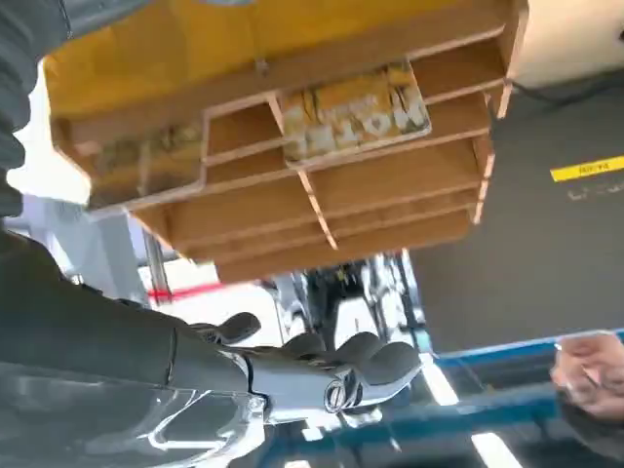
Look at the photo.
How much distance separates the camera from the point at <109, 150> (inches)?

7.5 in

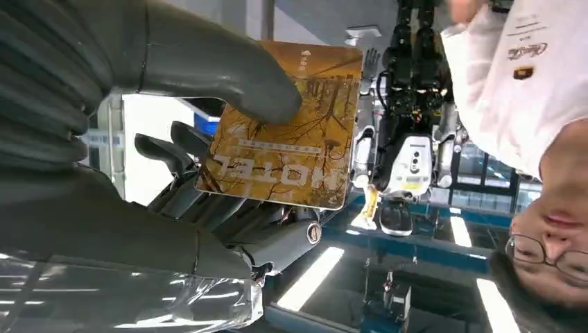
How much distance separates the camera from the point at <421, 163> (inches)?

70.8 in

